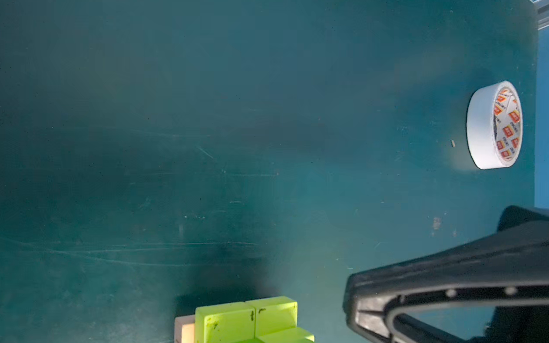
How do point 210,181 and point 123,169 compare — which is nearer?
point 123,169

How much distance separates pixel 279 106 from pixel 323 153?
5.0 centimetres

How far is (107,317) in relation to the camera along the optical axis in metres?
0.139

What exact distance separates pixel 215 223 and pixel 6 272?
100mm

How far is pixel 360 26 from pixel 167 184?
20.5cm

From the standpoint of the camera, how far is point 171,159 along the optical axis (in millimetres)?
166

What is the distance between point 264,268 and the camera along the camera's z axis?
0.193 m

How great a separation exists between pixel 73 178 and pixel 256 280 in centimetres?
11.8

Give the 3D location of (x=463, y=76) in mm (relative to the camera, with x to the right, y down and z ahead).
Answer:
(217, -99, 360)

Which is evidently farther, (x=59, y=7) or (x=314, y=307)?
(x=314, y=307)

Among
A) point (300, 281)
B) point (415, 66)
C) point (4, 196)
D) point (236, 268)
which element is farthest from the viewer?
point (415, 66)

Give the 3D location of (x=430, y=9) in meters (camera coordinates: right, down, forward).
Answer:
(0.159, -0.152, 0.328)

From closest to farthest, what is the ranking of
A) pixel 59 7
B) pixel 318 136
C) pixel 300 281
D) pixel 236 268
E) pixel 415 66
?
pixel 59 7
pixel 236 268
pixel 300 281
pixel 318 136
pixel 415 66

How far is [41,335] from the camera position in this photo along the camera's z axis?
12.3 centimetres

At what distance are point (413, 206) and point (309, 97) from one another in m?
0.155

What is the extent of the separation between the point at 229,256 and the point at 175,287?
37 mm

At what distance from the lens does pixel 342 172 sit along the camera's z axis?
0.241m

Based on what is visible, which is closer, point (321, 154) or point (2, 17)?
point (2, 17)

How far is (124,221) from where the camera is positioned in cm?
14.8

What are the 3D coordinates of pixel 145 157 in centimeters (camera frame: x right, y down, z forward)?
(-7.0, -0.6, 15.8)

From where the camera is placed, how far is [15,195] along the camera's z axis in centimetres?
12.6

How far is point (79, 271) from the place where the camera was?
0.135 metres

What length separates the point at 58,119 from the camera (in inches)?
5.45
